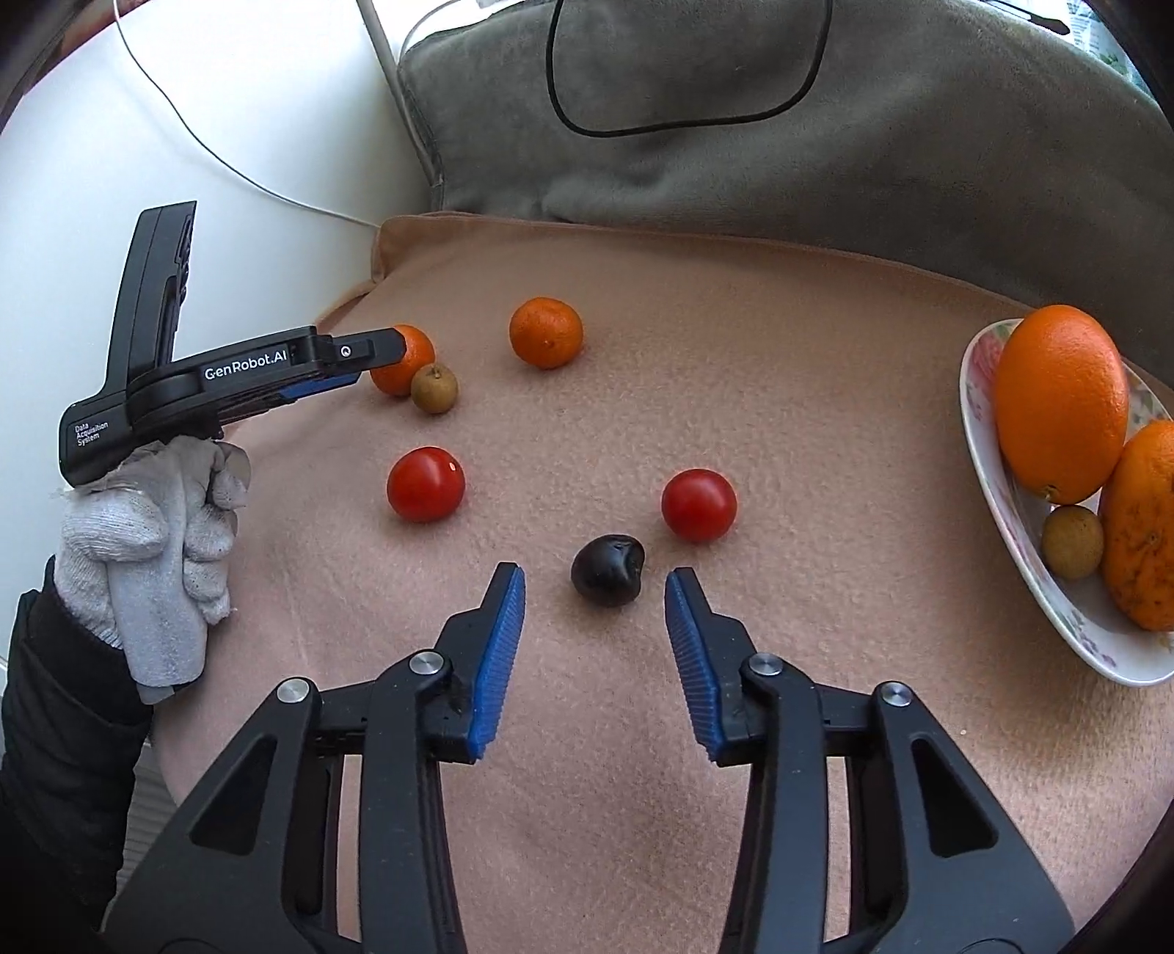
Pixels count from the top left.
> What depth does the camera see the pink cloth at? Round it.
7 inches.
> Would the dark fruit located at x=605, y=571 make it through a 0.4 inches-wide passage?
No.
